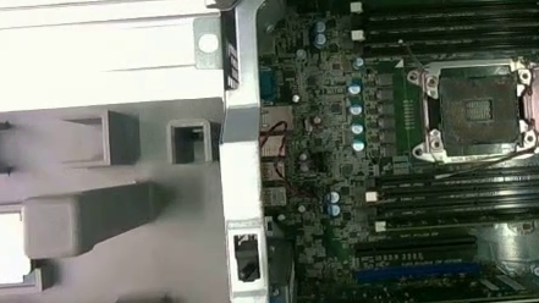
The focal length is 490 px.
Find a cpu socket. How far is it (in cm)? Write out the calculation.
Position in the image: (483, 110)
Opposite edges: (476, 62), (482, 156)
Size in pixels = sqrt((482 - 476)^2 + (156 - 62)^2) = 94 px
True size ≈ 7.0 cm
Depth = focal length * true size / size in pixels = 490 * 7.0 / 94 = 36.5 cm
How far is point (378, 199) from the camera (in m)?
0.346
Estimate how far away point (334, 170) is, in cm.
35.7
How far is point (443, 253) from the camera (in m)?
0.355
